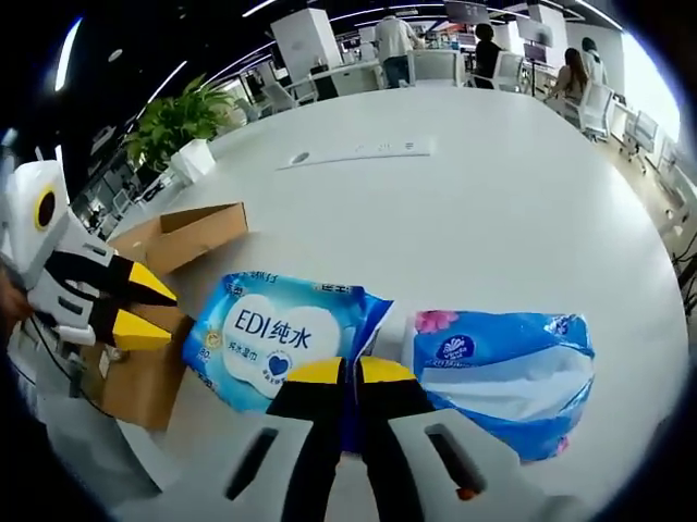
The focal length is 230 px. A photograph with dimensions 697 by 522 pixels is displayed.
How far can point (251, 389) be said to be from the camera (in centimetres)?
13.4

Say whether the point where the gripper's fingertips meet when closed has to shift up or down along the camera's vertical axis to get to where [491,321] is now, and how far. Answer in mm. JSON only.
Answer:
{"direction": "up", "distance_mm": 20}

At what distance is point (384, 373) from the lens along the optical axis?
89 millimetres

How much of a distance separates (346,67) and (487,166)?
3.367m

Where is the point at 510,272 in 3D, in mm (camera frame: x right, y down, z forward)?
(144, 14, 169)

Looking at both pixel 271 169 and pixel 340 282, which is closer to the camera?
pixel 340 282

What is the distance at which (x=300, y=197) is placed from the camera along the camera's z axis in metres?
0.327

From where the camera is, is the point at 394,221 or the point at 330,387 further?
the point at 394,221

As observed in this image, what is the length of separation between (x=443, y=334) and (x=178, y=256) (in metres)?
0.241

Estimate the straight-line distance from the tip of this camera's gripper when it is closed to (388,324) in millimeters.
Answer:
52

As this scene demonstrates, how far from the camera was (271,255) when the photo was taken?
0.264 meters

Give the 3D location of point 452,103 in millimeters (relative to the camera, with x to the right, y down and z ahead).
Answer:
(275, -411, 467)

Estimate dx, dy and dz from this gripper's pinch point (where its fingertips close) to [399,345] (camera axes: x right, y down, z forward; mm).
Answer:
(26, 12, 35)

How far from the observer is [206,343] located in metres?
0.167

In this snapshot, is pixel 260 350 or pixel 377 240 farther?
pixel 377 240

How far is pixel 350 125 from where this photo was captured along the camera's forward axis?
0.485 m

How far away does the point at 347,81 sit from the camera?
2345mm

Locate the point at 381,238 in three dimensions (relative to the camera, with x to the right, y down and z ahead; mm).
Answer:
(33, -19, 234)

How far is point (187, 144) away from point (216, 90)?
20.1cm

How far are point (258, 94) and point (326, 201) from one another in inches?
259.07

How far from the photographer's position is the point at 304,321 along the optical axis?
15.6cm

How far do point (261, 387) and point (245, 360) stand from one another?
0.087 ft

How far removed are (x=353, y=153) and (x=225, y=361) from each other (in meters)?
0.362

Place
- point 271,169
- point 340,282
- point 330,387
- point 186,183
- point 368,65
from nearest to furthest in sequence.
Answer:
point 330,387
point 340,282
point 271,169
point 186,183
point 368,65

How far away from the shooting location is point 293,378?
8.4 cm

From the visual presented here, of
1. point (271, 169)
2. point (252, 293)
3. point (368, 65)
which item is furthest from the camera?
point (368, 65)

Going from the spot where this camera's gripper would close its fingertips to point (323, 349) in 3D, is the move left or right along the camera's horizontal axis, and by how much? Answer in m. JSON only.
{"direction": "left", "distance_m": 0.028}
